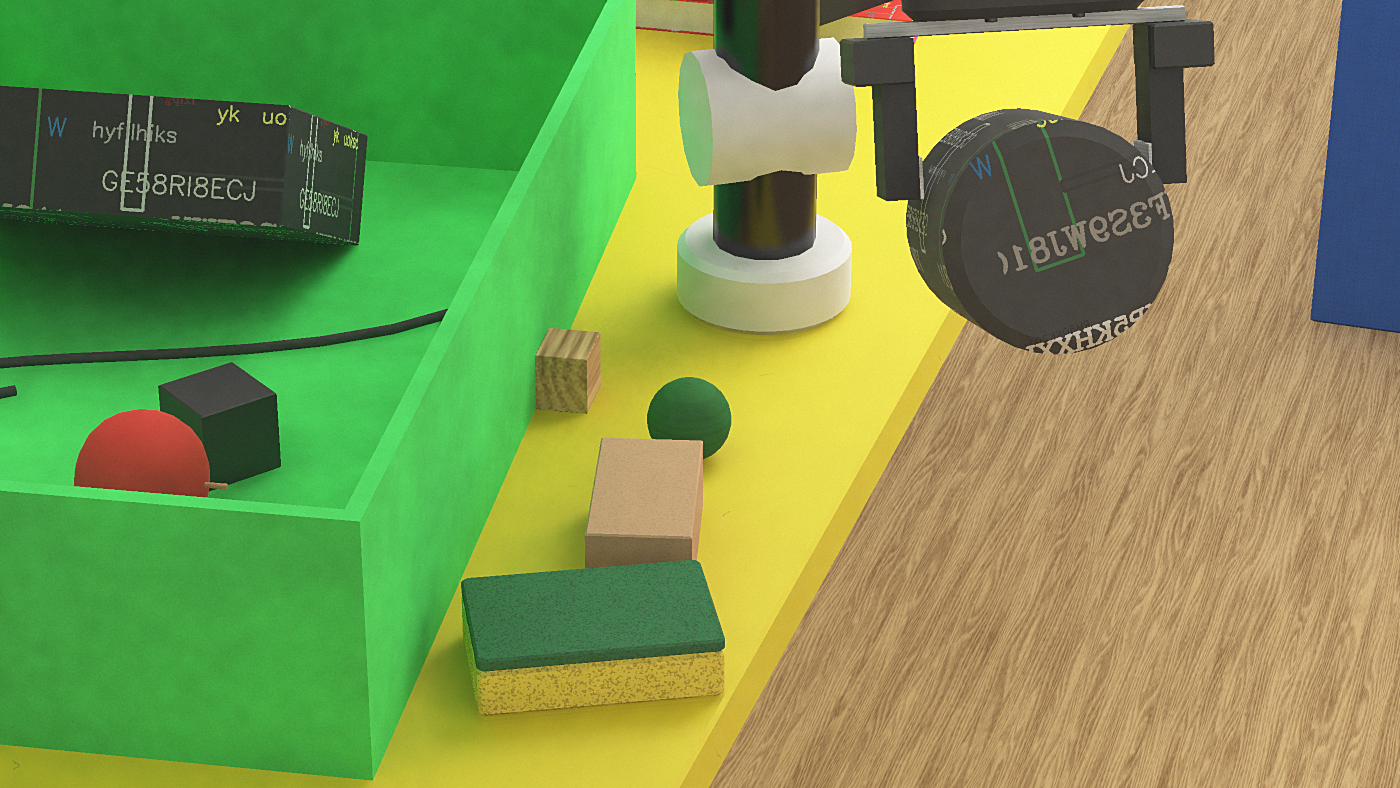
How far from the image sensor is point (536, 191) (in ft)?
5.155

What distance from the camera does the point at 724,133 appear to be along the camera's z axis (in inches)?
64.27

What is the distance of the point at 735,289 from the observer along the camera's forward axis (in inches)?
65.74

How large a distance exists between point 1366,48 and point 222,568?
2417 mm

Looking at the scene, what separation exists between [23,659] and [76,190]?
361 mm

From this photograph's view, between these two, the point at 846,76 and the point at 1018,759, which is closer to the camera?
the point at 846,76

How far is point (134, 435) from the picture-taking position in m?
1.450

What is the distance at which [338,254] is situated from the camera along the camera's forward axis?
5.769 ft

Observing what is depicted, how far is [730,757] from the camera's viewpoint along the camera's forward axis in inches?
114.20

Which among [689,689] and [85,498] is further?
[689,689]

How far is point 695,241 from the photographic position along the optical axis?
66.91 inches

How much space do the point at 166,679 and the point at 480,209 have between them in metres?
0.539

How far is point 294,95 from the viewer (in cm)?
185.6

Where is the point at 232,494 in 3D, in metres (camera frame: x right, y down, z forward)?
(-0.216, 0.046, 1.530)

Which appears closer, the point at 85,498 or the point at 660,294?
the point at 85,498

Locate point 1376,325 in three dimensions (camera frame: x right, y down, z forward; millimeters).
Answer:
(742, -75, 3638)

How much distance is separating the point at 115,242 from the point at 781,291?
0.369m
